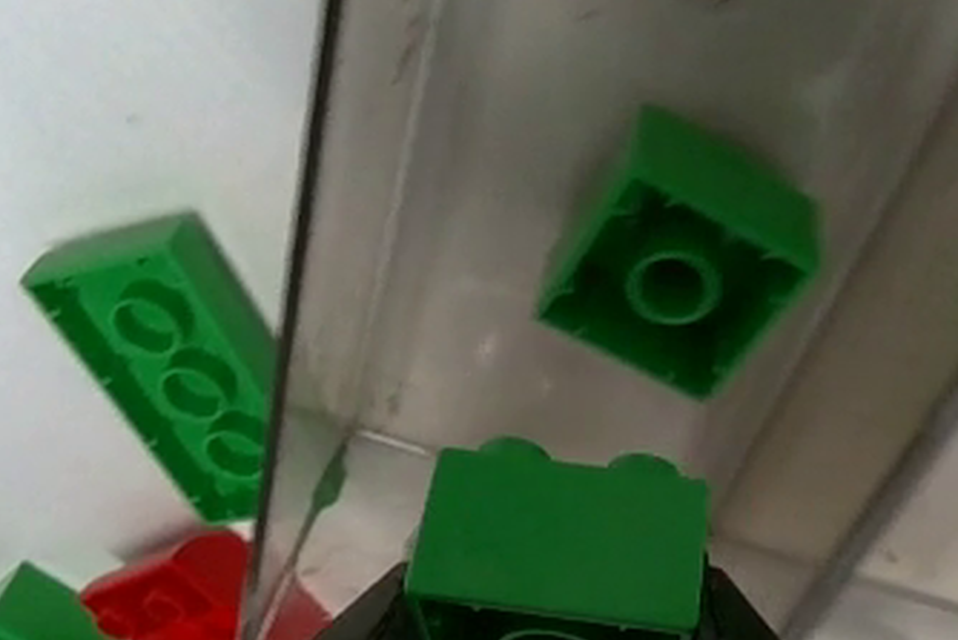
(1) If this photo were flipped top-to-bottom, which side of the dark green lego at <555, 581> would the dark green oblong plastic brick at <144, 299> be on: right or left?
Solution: Left
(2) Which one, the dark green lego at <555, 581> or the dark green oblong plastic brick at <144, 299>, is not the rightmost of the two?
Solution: The dark green oblong plastic brick
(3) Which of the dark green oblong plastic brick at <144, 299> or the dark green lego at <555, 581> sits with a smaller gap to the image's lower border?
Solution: The dark green lego
